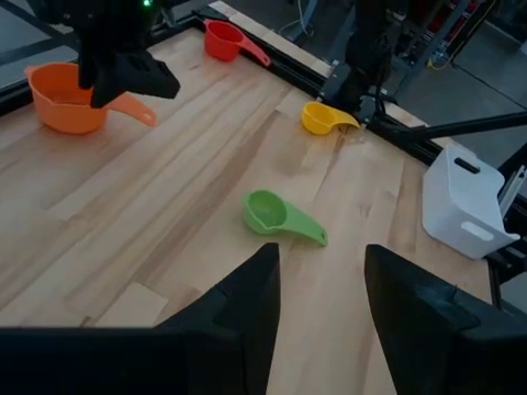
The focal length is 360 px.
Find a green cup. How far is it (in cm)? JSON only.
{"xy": [272, 215], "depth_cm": 47.5}
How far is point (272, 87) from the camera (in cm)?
71.6
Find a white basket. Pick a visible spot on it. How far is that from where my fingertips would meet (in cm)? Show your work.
Where the fingertips would meet: at (328, 263), depth ≈ 11.0 cm
White basket: at (462, 182), depth ≈ 66.0 cm
Ahead = object depth - fingertip depth = 66.0 - 11.0 = 55.0 cm
Right of the fingertips ≈ 30.2 cm
Down from the fingertips ≈ -5.4 cm
Distance = sqrt(ahead^2 + right^2 + down^2) = sqrt(55.0^2 + 30.2^2 + (-5.4)^2) = 63.0 cm
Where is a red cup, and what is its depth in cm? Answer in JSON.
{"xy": [225, 38], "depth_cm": 71.5}
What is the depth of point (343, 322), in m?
0.438
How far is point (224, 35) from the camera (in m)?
0.710
